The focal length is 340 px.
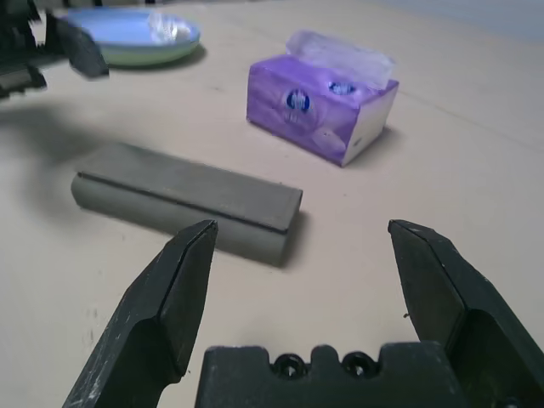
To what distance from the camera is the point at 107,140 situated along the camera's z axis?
307 millimetres

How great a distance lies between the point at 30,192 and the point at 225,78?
0.931 feet

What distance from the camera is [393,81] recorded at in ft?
1.058

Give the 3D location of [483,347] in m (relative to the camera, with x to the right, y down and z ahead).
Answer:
(0.048, 0.032, 0.075)

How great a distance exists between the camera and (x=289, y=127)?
1.058 ft

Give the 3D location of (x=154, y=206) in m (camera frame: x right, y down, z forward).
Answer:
(-0.075, 0.001, 0.221)

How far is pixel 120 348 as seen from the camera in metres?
0.068

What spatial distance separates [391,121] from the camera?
0.401m

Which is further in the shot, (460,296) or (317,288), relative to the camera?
(317,288)

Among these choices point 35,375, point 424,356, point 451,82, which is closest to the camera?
point 424,356

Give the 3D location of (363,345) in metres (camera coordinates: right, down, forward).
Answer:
(0.052, 0.077, 0.182)

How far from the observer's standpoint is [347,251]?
0.234m

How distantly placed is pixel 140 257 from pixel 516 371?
0.194m

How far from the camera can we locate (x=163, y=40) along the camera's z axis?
447 mm

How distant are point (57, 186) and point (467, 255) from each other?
31.0 cm

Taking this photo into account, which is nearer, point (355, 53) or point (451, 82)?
point (355, 53)

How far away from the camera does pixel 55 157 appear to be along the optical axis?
279 mm

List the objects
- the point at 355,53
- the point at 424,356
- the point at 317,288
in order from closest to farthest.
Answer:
1. the point at 424,356
2. the point at 317,288
3. the point at 355,53

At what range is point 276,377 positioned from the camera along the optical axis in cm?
5.8

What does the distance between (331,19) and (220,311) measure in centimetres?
79.3

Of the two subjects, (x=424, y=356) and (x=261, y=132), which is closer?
(x=424, y=356)

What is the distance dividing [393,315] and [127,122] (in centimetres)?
29.5

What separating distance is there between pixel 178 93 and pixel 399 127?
26.4 cm
